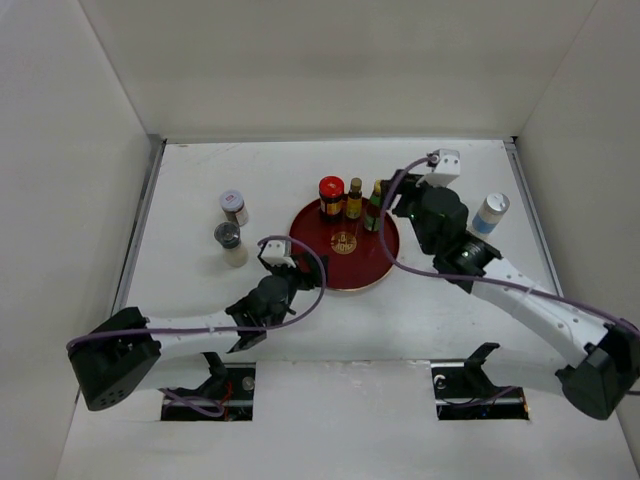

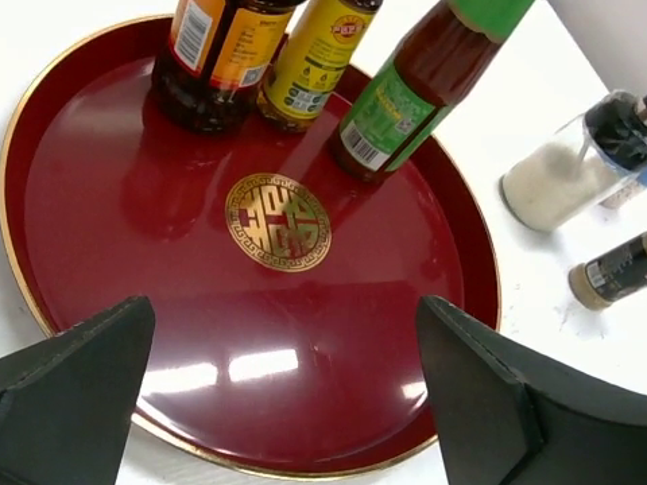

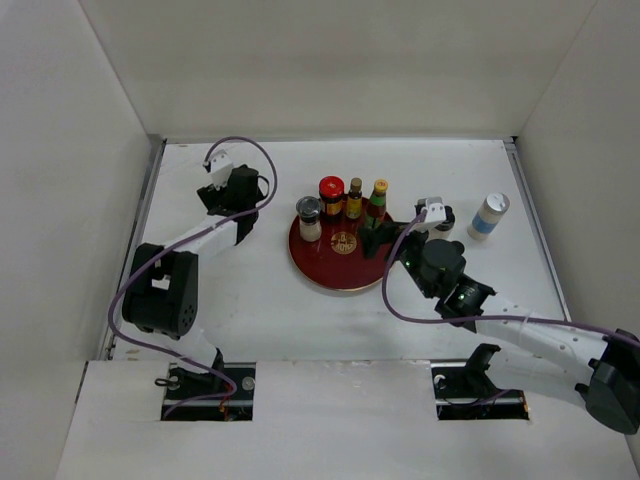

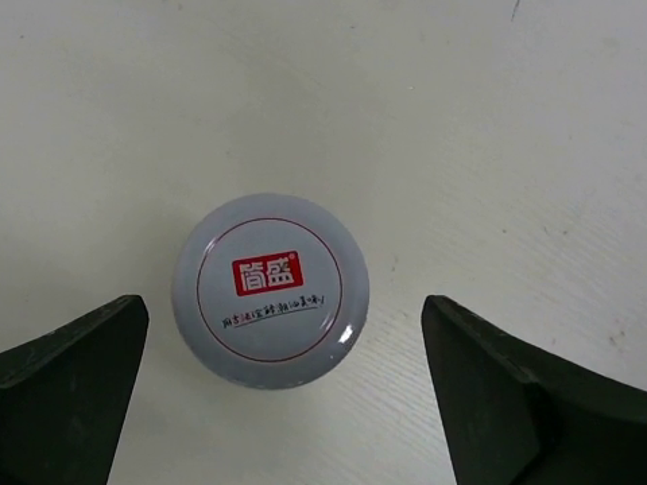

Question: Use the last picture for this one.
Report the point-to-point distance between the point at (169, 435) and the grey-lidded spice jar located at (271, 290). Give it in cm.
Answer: Approximately 11.7 cm

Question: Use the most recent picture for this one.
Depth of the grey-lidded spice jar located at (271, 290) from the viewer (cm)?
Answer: Approximately 15.9 cm

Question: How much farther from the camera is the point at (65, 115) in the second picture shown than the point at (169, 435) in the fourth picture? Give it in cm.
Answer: 5.4 cm

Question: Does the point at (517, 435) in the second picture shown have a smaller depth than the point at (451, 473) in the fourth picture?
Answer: Yes

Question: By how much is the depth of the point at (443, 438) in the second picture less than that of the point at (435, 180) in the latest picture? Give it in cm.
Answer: 15.3 cm

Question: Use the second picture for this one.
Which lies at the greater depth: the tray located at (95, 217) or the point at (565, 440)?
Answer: The tray located at (95, 217)

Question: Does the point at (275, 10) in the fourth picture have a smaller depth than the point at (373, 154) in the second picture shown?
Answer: Yes

